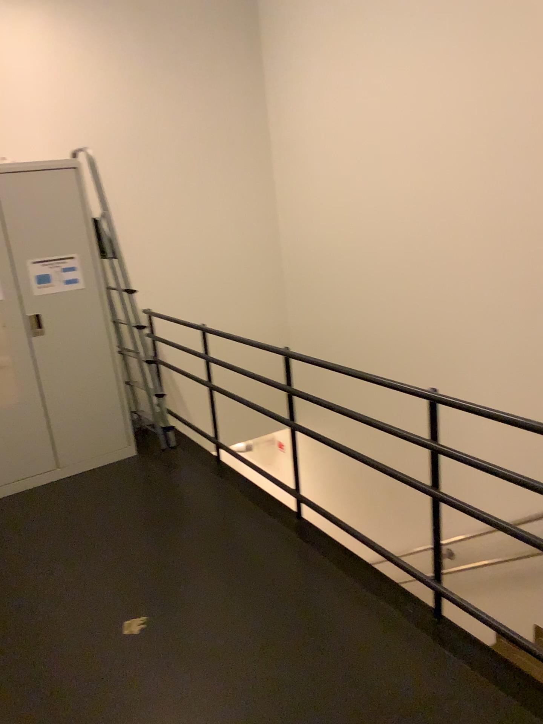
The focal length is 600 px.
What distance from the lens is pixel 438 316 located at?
357cm

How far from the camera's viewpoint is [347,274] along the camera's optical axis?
13.9 ft

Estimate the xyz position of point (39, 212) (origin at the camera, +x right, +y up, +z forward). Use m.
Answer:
(-1.35, 0.83, 3.50)

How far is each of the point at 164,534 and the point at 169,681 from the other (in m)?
0.98

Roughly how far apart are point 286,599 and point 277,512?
0.73m

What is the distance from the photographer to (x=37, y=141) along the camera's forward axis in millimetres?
3910

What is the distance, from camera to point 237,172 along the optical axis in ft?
15.4

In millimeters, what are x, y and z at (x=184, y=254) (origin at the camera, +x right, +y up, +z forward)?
(-659, 759, 4570)

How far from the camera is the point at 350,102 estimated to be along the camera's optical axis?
385cm

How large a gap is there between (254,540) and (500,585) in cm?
173

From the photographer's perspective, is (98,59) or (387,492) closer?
(98,59)

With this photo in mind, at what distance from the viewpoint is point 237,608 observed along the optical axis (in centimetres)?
239

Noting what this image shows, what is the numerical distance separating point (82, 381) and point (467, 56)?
9.39 feet

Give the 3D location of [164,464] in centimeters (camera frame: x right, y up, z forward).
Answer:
(-69, -71, 390)

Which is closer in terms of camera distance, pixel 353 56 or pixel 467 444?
pixel 467 444

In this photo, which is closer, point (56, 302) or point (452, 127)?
point (452, 127)

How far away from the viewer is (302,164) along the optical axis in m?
4.44

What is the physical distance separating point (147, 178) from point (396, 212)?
5.96ft

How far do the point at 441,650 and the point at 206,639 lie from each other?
0.85 metres

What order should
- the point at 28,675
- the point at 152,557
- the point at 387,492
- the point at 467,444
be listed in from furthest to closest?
the point at 387,492 > the point at 467,444 > the point at 152,557 > the point at 28,675

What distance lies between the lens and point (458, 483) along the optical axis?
3602 millimetres

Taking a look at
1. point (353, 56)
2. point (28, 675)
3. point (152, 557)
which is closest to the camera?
point (28, 675)

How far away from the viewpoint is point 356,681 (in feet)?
6.44
